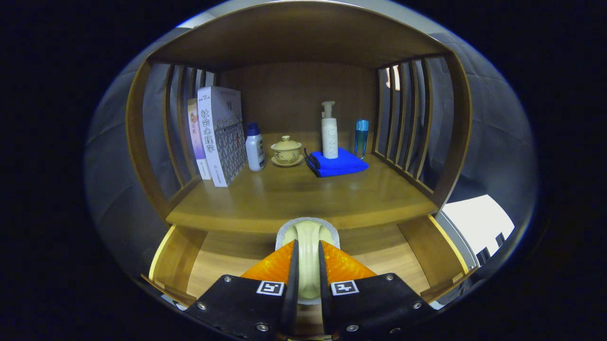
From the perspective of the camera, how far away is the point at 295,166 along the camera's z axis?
0.415 metres

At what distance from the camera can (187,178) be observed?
0.282 metres

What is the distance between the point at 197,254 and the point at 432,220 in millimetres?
499

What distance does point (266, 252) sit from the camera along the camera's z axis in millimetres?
274

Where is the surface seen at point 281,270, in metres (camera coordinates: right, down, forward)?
(-0.018, 0.073, 0.087)

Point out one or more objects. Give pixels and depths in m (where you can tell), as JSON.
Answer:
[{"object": "pulled-open wooden drawer", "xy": [177, 258]}, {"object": "countertop", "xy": [294, 198], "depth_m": 0.278}, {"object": "saucer", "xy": [288, 164], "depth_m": 0.395}, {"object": "folded blue cloth", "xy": [337, 165], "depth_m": 0.365}, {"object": "blue cap", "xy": [253, 129], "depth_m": 0.335}, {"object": "blue bottle", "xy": [361, 138], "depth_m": 0.398}]

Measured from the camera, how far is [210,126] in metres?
0.241

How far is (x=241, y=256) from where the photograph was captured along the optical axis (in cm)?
25.6

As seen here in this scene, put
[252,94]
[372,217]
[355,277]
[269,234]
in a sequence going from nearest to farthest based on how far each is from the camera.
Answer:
[355,277] → [269,234] → [372,217] → [252,94]

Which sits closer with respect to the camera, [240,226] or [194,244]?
[240,226]

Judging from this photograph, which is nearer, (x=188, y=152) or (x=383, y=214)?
(x=383, y=214)

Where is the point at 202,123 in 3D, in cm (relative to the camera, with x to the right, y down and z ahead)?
(-20.5, -11.9, 23.6)

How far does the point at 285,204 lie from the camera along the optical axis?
0.856 feet

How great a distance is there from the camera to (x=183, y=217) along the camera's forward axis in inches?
8.20

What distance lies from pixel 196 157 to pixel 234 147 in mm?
109

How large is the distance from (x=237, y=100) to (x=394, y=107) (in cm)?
42.9

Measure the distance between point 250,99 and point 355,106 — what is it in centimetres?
33.6

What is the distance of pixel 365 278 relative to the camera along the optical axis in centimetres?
6.4
